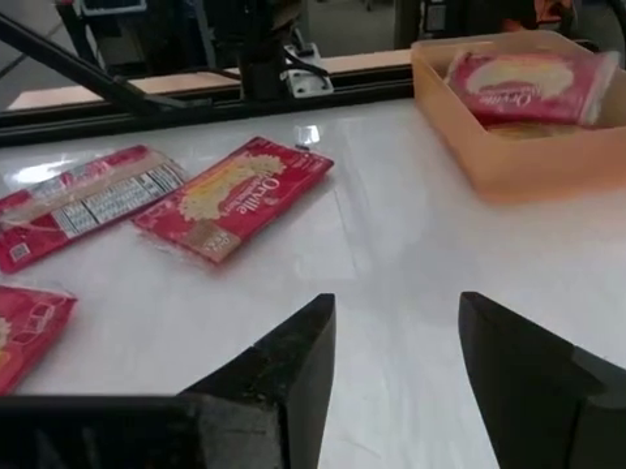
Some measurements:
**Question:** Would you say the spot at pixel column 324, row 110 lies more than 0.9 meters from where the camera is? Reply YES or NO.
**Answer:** NO.

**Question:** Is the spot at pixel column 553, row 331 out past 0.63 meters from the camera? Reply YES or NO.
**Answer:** NO.

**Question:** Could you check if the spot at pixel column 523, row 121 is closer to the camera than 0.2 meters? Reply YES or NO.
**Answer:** NO.

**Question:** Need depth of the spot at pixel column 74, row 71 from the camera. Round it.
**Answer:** 0.47 meters.

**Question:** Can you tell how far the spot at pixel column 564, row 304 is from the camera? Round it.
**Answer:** 0.27 meters.

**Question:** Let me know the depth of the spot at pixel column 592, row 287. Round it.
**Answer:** 0.28 meters.

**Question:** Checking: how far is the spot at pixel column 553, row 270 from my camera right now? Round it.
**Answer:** 0.30 meters.

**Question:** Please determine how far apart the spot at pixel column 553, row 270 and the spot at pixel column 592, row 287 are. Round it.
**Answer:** 0.03 meters.

